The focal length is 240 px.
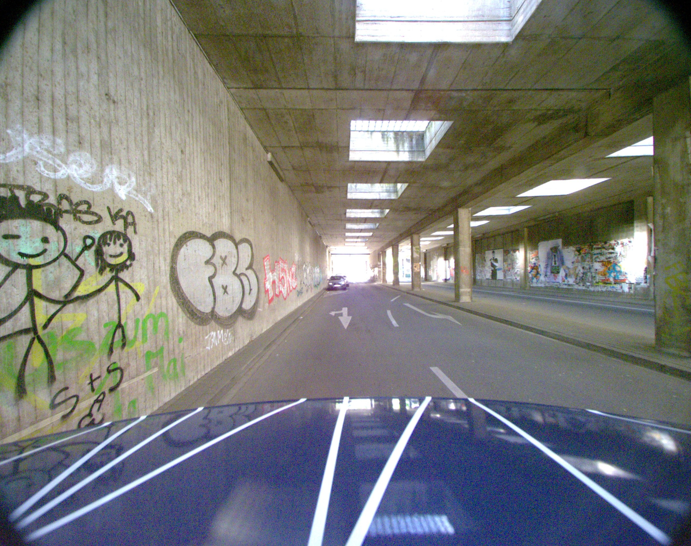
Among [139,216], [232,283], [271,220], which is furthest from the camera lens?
[271,220]

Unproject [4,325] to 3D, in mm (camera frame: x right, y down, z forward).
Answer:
(-2091, 304, 1482)

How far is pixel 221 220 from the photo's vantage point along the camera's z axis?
4.26 metres

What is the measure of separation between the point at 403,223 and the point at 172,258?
14727mm

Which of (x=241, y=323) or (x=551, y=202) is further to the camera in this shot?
(x=551, y=202)

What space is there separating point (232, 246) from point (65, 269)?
2843 millimetres

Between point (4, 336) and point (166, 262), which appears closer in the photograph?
point (4, 336)

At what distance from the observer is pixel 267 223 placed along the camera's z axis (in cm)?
681

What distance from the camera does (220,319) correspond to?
4.17 m

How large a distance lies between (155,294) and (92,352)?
81 centimetres

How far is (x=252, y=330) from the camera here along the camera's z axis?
5.52 m

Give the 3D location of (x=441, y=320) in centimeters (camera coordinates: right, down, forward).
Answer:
(317, 149, 809)

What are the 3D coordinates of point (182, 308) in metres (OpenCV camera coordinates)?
(-2.16, 0.43, 3.18)

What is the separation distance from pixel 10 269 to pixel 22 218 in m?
0.35

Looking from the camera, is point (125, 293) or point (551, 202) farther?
point (551, 202)

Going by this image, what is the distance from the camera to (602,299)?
11938 mm

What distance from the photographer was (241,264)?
497cm

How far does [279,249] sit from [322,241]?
52.0 ft

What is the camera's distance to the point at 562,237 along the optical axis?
1479cm

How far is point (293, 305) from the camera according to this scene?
10088mm

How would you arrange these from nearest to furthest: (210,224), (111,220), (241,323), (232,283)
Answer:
(111,220), (210,224), (232,283), (241,323)

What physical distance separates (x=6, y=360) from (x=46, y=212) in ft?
3.31

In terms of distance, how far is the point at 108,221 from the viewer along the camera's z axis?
221cm
